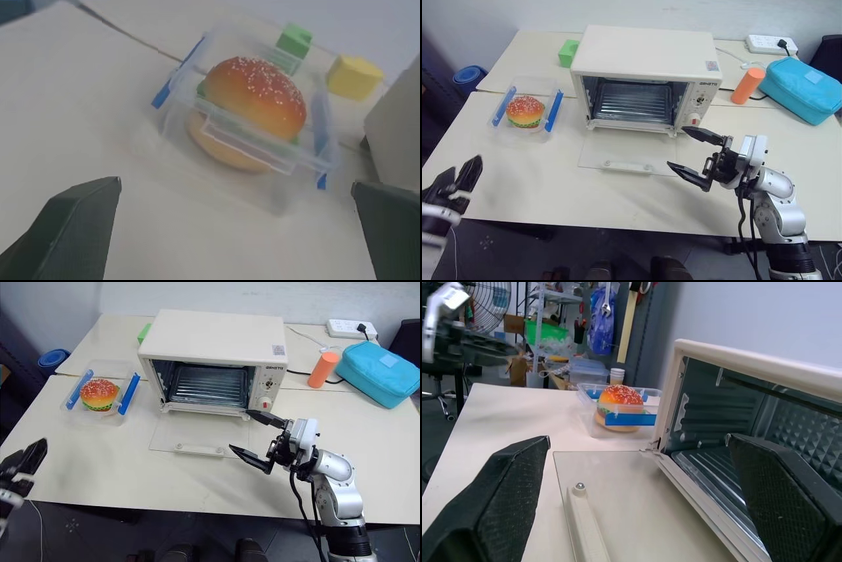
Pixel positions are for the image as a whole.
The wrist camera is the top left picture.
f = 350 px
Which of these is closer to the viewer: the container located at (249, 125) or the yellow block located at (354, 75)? the container
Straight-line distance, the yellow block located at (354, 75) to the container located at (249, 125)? roughly 30.5 centimeters
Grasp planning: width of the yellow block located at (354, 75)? roughly 7.4 centimeters
